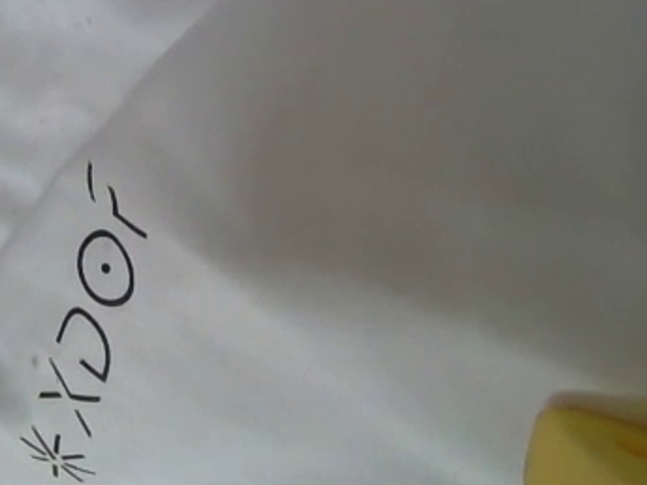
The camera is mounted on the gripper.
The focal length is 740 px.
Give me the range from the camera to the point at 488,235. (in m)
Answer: About 0.108 metres
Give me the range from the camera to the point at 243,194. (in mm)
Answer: About 135 millimetres
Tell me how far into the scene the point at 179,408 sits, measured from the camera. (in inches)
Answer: About 5.8 inches
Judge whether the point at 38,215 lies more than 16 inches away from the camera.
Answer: No
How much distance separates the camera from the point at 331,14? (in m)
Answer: About 0.122 metres
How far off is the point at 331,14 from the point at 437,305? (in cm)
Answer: About 5.0 centimetres
